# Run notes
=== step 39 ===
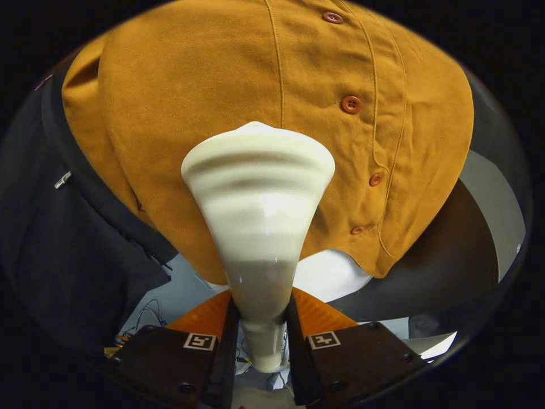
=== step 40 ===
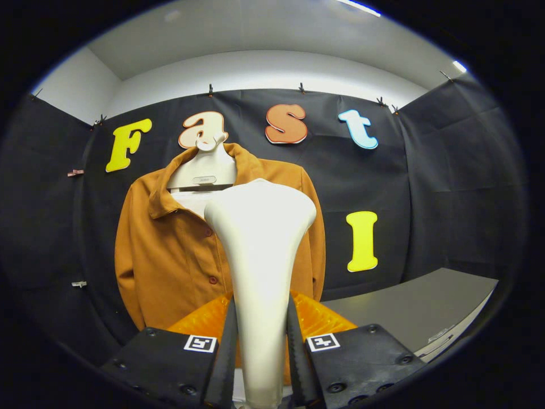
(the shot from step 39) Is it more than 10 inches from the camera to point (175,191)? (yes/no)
no

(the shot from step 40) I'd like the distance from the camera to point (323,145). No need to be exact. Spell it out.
thirty-two inches

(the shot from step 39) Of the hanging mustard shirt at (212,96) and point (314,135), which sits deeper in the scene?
point (314,135)

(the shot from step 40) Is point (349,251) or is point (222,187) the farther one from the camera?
point (349,251)

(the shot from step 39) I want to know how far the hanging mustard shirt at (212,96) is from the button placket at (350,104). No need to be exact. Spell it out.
four inches

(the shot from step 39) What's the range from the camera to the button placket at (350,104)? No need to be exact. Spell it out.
four inches

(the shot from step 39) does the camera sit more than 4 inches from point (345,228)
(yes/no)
yes

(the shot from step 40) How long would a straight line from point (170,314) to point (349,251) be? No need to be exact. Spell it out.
thirty inches

